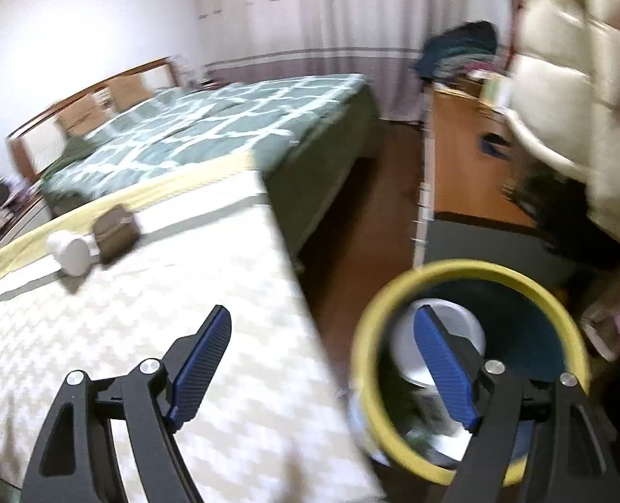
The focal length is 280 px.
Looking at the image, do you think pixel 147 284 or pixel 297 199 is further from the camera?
pixel 297 199

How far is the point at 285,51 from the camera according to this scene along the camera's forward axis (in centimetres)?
251.3

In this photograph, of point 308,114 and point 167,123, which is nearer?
point 308,114

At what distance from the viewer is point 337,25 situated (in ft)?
7.087

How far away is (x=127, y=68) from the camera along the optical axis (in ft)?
6.319

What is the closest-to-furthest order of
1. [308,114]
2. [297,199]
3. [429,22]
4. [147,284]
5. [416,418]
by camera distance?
[147,284], [416,418], [297,199], [308,114], [429,22]

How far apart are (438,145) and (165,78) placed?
2927mm

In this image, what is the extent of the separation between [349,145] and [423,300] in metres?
1.331

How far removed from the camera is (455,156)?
749 millimetres

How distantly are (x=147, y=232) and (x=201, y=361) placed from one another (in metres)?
0.282

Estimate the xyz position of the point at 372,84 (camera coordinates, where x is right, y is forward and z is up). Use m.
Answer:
(0.620, 2.446, 1.673)

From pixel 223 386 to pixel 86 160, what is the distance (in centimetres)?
188.1

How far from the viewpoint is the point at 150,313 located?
220 mm

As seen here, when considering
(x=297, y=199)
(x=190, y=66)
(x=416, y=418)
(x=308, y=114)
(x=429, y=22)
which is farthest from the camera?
(x=190, y=66)

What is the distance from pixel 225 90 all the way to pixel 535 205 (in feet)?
7.459

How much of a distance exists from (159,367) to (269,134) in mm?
979

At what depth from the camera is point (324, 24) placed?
86.18 inches

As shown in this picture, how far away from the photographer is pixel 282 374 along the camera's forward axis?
172 mm

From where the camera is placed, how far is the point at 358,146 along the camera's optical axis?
5.284 feet

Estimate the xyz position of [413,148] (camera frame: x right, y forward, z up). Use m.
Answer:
(0.872, 2.177, 0.874)

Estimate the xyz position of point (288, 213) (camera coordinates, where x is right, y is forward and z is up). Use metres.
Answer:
(-0.073, 0.930, 0.124)

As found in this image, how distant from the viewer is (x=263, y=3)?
2.172 meters
